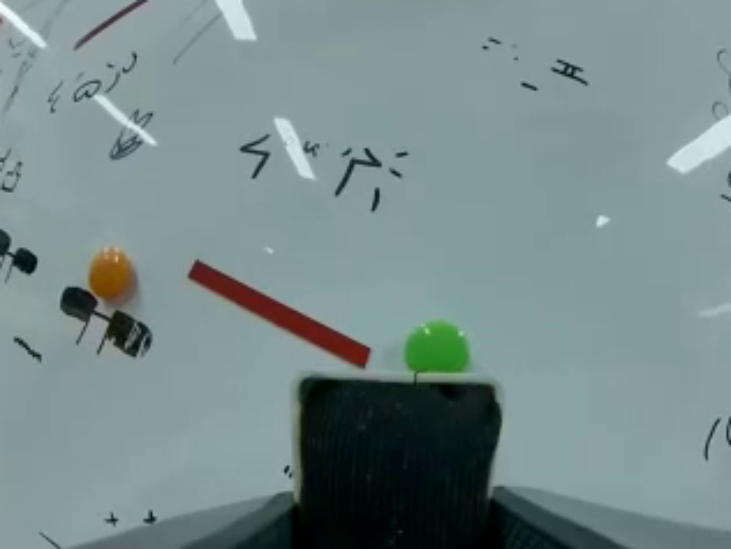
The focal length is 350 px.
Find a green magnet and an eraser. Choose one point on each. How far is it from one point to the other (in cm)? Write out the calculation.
Green magnet: at (440, 348), depth ≈ 15.6 cm
Eraser: at (392, 452), depth ≈ 7.9 cm
Offset across the image ≈ 3.0 cm
Depth offset = 15.6 − 7.9 = 7.7 cm
Distance = √(offset across the image² + depth offset²) = √(3.0² + 7.7²) = 8.3 cm
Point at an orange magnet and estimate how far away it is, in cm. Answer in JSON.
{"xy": [109, 269], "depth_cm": 16.7}
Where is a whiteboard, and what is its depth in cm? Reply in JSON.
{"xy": [618, 244], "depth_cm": 16.6}
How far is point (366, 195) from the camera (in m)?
0.172
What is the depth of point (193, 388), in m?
0.168
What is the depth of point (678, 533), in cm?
4.7
